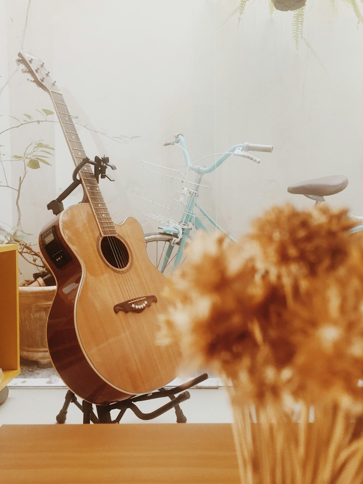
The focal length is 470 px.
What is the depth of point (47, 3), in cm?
195.0
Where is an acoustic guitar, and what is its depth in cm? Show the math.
Location: (101, 289)
Endpoints: (30, 54), (127, 398)
Apparent size = √((127 − 30)² + (398 − 54)²) = 357 px
True size ≈ 94.8 cm
Distance from the camera = focal length × true size / apparent size = 470 × 94.8 / 357 = 124.8 cm
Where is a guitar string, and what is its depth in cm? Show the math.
Location: (113, 244)
Endpoints: (53, 91), (134, 300)
Apparent size = √((134 − 53)² + (300 − 91)²) = 224 px
True size ≈ 66.0 cm
Distance from the camera = focal length × true size / apparent size = 470 × 66.0 / 224 = 138.5 cm
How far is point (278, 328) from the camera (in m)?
0.484
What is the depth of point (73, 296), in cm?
120.1
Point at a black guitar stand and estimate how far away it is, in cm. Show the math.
Location: (131, 405)
Endpoints: (56, 418), (207, 377)
Apparent size = √((207 − 56)² + (418 − 377)²) = 156 px
True size ≈ 41.0 cm
Distance from the camera = focal length × true size / apparent size = 470 × 41.0 / 156 = 123.5 cm
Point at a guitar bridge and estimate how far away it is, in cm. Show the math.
Location: (135, 304)
Endpoints: (113, 309), (156, 299)
Apparent size = √((156 − 113)² + (309 − 299)²) = 44 px
True size ≈ 12.2 cm
Distance from the camera = focal length × true size / apparent size = 470 × 12.2 / 44 = 130.3 cm
